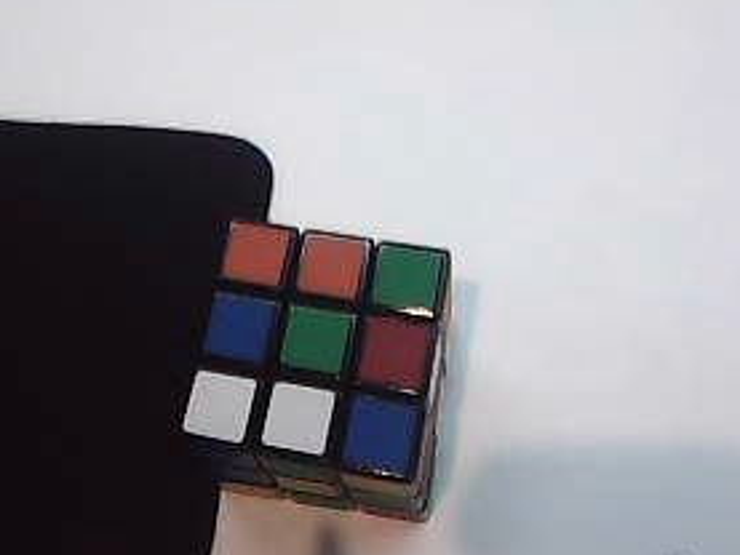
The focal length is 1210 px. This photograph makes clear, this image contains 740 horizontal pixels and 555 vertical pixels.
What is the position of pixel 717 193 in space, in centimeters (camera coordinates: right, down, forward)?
(10.1, -2.5, 36.0)

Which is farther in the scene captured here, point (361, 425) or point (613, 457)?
point (613, 457)

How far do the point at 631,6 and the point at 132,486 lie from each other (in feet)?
0.692

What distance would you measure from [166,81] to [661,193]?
0.519 feet

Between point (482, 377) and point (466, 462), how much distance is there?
24mm

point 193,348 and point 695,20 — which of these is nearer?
point 193,348

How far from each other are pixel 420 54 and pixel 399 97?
0.055 feet

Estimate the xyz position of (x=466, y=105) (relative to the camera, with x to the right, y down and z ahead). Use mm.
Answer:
(30, -53, 376)

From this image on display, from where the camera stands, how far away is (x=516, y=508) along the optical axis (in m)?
0.333

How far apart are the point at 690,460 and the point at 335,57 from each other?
0.160 meters

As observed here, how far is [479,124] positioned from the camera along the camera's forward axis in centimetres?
37.3

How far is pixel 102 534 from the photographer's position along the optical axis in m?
0.335

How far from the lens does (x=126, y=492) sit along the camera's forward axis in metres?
0.339

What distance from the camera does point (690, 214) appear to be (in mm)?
358

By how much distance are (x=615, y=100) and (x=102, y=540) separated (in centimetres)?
19.7

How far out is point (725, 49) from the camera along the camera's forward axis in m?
0.376

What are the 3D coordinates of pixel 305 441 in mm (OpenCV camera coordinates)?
(-15, 37, 284)

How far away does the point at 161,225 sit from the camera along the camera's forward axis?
36.5cm

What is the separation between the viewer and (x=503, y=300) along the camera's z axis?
1.158 feet

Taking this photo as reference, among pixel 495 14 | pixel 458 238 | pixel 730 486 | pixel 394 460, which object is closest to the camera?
pixel 394 460

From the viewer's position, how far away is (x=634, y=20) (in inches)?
15.04

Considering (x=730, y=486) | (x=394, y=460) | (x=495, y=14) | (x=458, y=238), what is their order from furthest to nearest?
(x=495, y=14) > (x=458, y=238) > (x=730, y=486) > (x=394, y=460)

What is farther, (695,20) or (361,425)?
(695,20)
